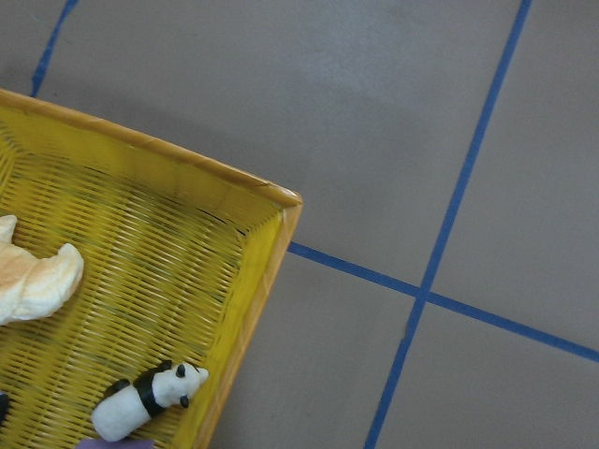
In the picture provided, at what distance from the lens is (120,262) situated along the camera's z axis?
375 millimetres

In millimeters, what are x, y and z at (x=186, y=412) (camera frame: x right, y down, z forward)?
(-88, 147, 336)

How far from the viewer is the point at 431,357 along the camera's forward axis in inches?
15.83

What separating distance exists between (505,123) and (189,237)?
1.038 ft

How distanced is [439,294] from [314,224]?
0.134m

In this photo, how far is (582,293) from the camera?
1.364ft

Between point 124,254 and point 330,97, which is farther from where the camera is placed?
point 330,97

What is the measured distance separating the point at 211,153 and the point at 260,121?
0.055 meters

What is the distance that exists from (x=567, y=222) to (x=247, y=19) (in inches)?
14.22

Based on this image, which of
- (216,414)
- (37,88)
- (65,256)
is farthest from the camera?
(37,88)

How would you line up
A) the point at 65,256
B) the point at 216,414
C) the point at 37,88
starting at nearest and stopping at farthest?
the point at 216,414, the point at 65,256, the point at 37,88

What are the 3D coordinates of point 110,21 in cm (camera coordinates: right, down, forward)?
(-17.3, -18.4, 39.3)

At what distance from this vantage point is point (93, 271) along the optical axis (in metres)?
0.373

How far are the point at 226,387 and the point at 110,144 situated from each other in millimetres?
211

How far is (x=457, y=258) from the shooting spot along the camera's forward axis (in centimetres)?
40.8

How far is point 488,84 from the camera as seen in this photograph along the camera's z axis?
1.368 feet

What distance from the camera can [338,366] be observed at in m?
0.395

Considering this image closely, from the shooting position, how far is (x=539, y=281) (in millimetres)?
413

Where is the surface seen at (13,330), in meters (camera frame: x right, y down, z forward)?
(-0.245, 0.092, 0.368)

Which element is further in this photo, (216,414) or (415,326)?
(415,326)

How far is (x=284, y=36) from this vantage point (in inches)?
15.93

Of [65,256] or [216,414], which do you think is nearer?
[216,414]

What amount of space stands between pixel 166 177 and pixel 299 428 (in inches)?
9.96
